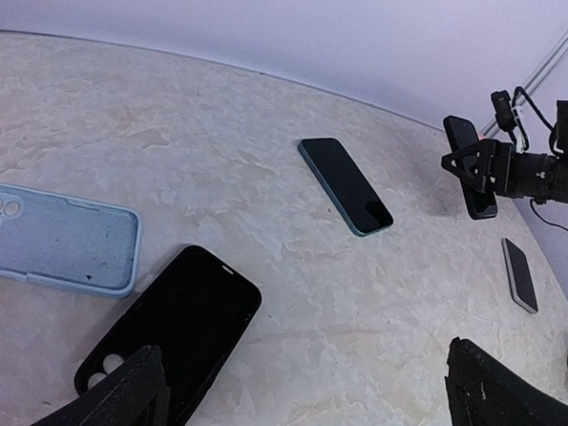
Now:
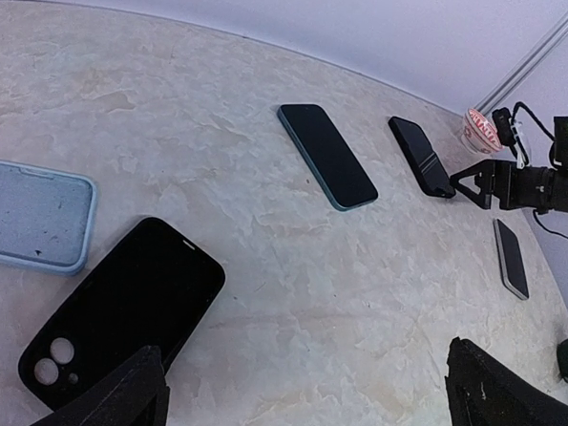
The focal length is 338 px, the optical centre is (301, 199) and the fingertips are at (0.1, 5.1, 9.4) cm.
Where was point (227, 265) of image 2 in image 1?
[262, 287]
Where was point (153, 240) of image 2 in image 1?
[195, 266]
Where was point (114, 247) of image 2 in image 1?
[161, 273]
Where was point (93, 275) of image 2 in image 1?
[142, 298]
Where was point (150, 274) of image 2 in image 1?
[194, 296]
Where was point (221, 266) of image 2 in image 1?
[258, 289]
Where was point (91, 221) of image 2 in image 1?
[138, 248]
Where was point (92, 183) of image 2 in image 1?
[136, 215]
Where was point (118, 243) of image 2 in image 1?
[165, 268]
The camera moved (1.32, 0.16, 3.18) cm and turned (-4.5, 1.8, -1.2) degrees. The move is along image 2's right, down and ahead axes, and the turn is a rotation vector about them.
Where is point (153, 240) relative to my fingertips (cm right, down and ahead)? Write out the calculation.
Match in image 1: (195, 266)
Lens distortion: too large to triangulate
Estimated depth ≈ 22.4 cm
Right of the camera ≈ -10.6 cm
Down from the camera ≈ 2.9 cm
Offset = (right, down, depth) - fingertips = (-10.6, 2.9, 22.4) - (0.1, 5.1, 9.4) = (-10.7, -2.2, 13.0) cm
Would closing now pinch that exact spot? no
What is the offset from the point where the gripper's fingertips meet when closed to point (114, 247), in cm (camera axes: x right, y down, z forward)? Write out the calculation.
Match in image 1: (161, 273)
Lens distortion: too large to triangulate
Estimated depth ≈ 20.5 cm
Right of the camera ≈ -12.8 cm
Down from the camera ≈ 3.3 cm
Offset = (right, down, depth) - fingertips = (-12.8, 3.3, 20.5) - (0.1, 5.1, 9.4) = (-12.9, -1.8, 11.1) cm
Would closing now pinch that exact spot? no
